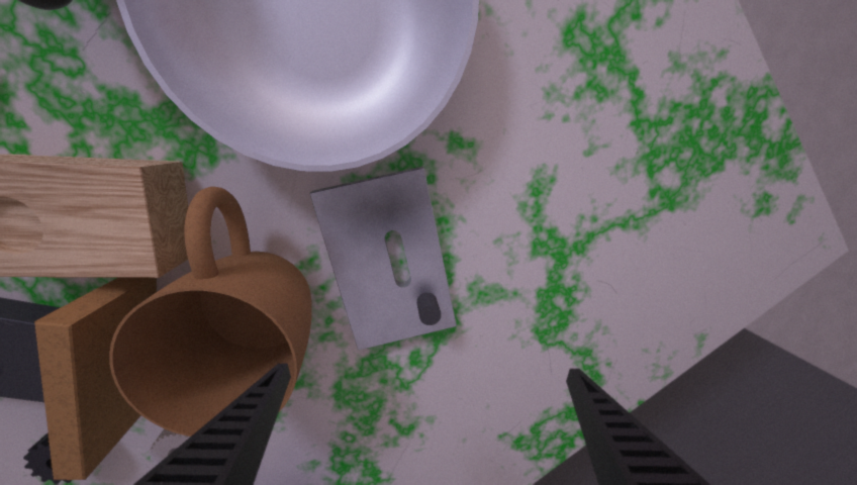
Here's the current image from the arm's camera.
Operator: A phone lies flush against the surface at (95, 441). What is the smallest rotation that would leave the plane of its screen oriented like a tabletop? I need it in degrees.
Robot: About 90 degrees
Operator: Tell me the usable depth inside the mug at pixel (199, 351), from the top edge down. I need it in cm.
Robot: About 7 cm
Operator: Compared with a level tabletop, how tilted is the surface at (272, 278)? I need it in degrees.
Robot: About 86 degrees
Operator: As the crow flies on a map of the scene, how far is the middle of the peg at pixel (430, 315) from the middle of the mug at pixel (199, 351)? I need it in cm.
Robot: About 11 cm
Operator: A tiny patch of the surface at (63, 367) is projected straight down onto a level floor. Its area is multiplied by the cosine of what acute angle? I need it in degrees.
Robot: About 0 degrees
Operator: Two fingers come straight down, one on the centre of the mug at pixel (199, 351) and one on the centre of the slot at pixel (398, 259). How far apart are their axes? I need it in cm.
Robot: About 9 cm
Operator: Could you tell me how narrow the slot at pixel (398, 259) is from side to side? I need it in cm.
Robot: About 1 cm
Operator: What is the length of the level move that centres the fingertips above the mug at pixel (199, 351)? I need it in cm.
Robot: About 10 cm
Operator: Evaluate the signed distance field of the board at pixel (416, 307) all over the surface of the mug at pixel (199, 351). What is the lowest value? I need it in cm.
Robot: About 2 cm
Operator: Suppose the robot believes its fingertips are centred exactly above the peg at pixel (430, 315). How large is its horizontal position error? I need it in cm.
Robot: About 4 cm
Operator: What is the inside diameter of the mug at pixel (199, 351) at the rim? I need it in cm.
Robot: About 8 cm
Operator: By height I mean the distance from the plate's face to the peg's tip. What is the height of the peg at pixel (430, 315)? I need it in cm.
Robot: About 2 cm
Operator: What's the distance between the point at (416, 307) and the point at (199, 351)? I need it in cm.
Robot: About 13 cm
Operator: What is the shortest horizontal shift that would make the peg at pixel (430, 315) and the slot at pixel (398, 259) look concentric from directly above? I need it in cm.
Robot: About 4 cm
